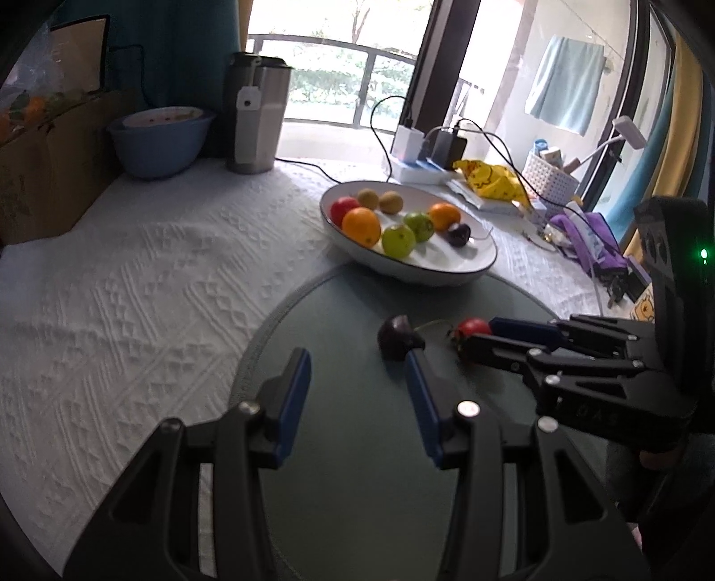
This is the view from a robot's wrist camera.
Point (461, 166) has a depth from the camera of 0.407 m.
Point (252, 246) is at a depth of 0.221 m.
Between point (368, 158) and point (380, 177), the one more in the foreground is point (380, 177).
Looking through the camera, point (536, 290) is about 0.269 m away.
